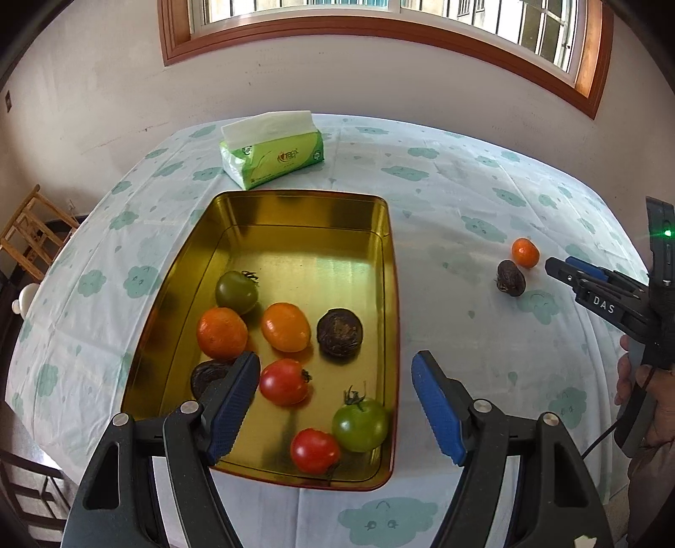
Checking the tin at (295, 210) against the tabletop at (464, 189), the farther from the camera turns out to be the tabletop.
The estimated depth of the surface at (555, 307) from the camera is 224 mm.
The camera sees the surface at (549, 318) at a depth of 216 mm.
